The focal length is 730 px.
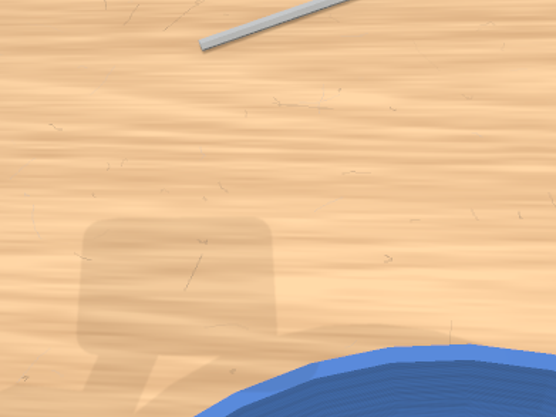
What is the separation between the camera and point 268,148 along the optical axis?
0.769 feet

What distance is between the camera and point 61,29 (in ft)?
0.905

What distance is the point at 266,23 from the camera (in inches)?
10.17

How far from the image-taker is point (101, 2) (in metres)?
0.280

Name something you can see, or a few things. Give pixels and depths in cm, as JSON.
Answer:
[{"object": "hex key", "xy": [313, 4], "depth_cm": 25.9}]

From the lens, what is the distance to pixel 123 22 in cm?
27.3

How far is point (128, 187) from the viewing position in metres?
0.235
